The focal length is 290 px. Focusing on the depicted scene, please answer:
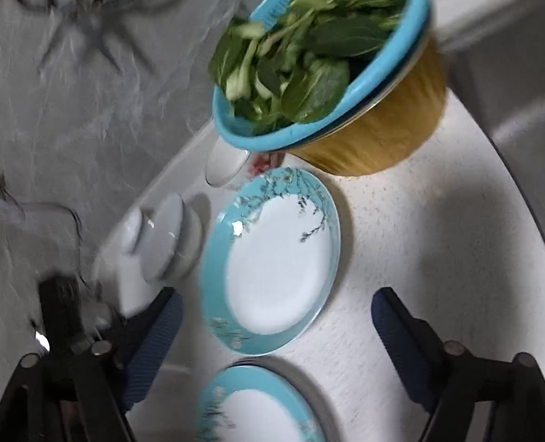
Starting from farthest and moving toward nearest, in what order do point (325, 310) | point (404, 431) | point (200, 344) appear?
point (200, 344), point (325, 310), point (404, 431)

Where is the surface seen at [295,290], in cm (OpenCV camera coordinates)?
(2.4, 7.4, 29.6)

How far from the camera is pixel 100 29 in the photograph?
11.68 inches

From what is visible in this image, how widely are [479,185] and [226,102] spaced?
27.2 cm

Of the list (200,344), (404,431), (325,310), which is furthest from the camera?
(200,344)

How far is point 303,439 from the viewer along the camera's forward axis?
196 millimetres

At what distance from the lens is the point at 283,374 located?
266 millimetres

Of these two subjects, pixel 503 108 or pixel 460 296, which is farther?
pixel 503 108

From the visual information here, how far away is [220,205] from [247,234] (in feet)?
0.328

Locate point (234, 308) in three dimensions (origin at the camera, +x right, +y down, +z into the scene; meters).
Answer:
(-0.048, 0.111, 0.346)

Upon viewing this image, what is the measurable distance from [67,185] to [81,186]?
0.128 ft

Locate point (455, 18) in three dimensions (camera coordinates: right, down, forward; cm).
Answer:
(24.7, -27.3, 25.0)

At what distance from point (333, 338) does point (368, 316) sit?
0.135 feet

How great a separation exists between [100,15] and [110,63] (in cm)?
8.8

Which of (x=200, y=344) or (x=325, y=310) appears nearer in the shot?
(x=325, y=310)

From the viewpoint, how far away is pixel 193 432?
31.0cm

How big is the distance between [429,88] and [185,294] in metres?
0.436

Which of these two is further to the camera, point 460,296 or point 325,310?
point 325,310

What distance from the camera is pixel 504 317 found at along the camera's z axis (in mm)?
146

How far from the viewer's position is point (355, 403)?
20.3 centimetres

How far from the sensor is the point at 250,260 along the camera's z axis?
0.360m

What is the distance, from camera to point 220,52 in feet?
0.795

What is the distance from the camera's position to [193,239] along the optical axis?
44.0 cm
